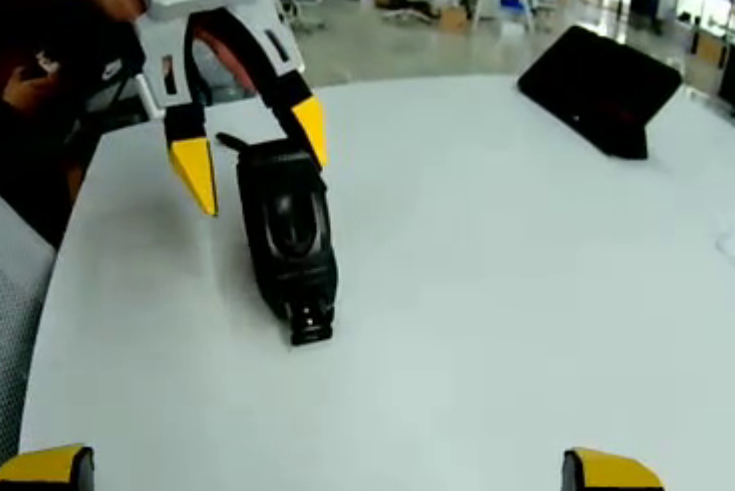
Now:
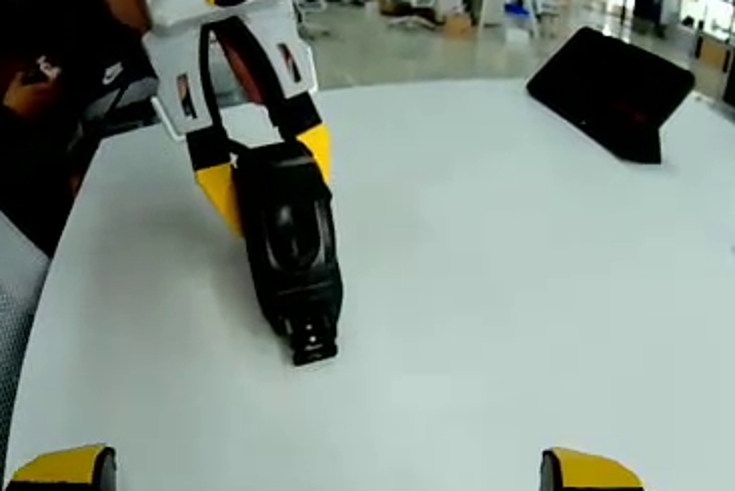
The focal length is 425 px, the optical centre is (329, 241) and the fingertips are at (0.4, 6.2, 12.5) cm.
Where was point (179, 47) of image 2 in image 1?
[171, 31]
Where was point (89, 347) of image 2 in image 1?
[94, 332]
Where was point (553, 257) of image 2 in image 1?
[540, 249]
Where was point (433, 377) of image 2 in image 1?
[425, 365]
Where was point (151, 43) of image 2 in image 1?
[144, 25]
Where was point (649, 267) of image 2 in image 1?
[634, 260]
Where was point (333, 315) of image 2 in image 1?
[329, 298]
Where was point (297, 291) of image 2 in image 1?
[295, 276]
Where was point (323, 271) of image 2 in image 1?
[319, 258]
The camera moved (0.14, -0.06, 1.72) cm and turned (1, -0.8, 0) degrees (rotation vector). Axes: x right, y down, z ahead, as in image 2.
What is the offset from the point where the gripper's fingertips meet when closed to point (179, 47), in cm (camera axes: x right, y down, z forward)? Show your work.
In image 1: (171, 31)
Lens distortion: too large to triangulate
Depth ≈ 21.1 cm
Right of the camera ≈ -8.5 cm
Down from the camera ≈ -11.0 cm
From the fingertips = (right, down, depth) - fingertips = (-8.5, -11.0, 21.1) - (0.4, 6.2, 12.5) = (-8.9, -17.2, 8.6) cm
Between the fingers? no
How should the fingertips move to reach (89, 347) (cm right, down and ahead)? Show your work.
In image 1: (94, 332)
Lens distortion: too large to triangulate
Depth ≈ 22.8 cm
Right of the camera ≈ -15.0 cm
Down from the camera ≈ 6.6 cm
From the fingertips = (right, down, depth) - fingertips = (-15.0, 6.6, 22.8) - (0.4, 6.2, 12.5) = (-15.4, 0.4, 10.3) cm
Between the fingers? no
